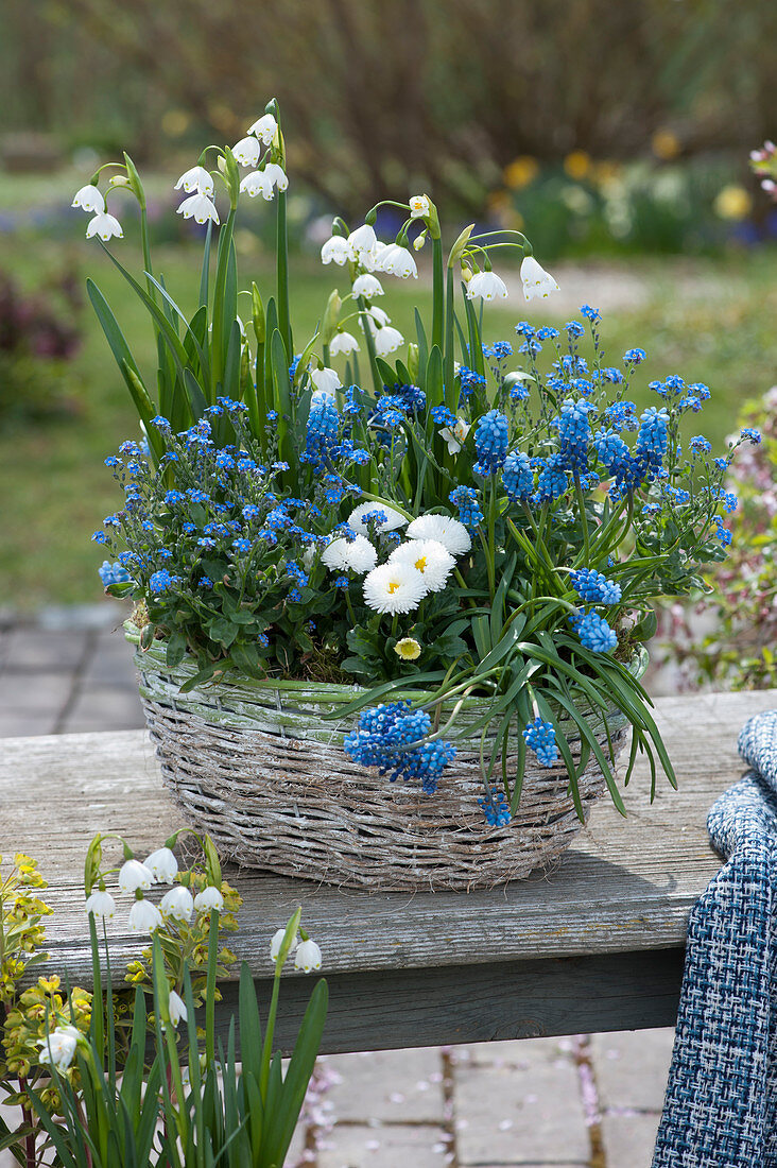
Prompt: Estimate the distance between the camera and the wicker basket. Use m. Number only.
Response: 1.30

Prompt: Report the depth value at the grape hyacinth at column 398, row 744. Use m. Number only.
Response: 1.23

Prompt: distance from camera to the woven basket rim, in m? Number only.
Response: 1.28

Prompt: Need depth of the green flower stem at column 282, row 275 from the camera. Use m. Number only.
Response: 1.35

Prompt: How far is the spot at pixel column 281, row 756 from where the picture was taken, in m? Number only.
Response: 1.30

